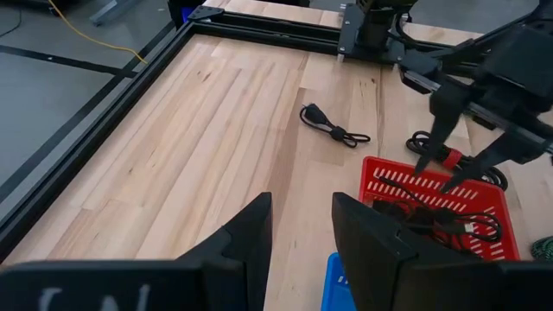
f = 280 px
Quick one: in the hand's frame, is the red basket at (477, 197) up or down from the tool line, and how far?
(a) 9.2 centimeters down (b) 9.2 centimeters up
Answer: a
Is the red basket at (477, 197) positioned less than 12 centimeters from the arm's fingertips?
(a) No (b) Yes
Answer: a
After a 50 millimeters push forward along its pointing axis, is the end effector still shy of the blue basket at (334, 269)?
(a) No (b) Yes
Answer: b
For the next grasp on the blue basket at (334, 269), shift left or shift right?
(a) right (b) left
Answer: a
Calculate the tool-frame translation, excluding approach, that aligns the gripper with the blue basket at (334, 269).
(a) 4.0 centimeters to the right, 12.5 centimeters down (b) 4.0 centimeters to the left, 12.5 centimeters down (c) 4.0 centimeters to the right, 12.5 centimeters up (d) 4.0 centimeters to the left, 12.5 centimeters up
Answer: a
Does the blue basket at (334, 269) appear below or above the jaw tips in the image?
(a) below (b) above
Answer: a
